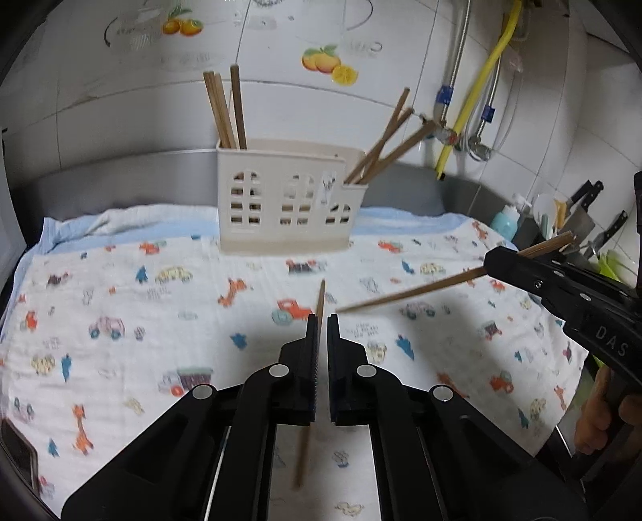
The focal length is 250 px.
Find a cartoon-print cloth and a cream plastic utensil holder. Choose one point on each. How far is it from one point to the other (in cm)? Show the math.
Cartoon-print cloth: at (183, 332), depth ≈ 21.2 cm
Cream plastic utensil holder: at (284, 198), depth ≈ 28.4 cm
Offset in the image plane ≈ 17.3 cm
Depth offset = 28.4 - 21.2 = 7.2 cm
Total distance = sqrt(offset in the image plane^2 + depth offset^2) = sqrt(17.3^2 + 7.2^2) = 18.7 cm
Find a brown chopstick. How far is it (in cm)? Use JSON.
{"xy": [235, 76], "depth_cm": 15.8}
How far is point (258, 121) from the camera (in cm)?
33.6
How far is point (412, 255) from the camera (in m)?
0.403
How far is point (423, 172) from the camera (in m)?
0.482
